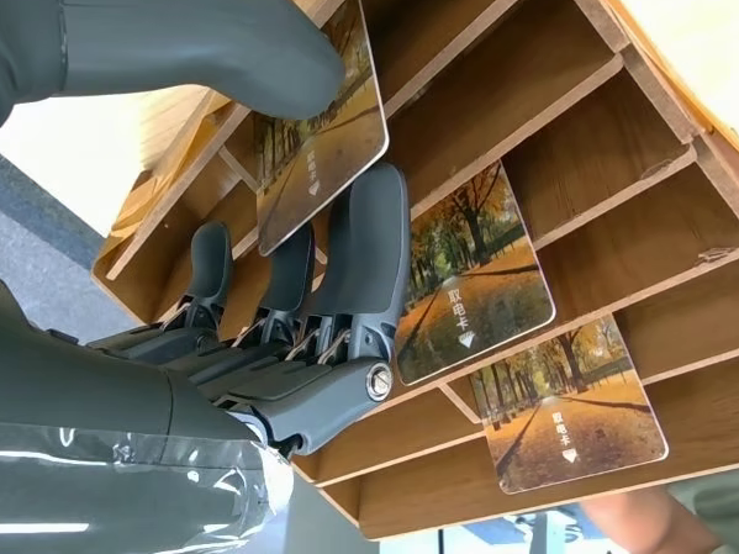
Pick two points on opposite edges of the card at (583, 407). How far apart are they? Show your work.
Physical size ≈ 5.1 cm
Endpoints: (489, 443), (641, 385)
Size in the image = √((641 - 489)² + (443 - 385)²) = 163 px
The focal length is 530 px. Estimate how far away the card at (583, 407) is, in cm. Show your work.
Depth = focal length × physical size / size in the image = 530 × 5.1 / 163 = 16.6 cm
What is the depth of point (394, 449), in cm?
20.8
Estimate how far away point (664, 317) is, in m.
0.168
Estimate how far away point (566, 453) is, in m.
0.163
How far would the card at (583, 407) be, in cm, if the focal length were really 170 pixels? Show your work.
Depth = focal length × physical size / size in the image = 170 × 5.1 / 163 = 5.3 cm
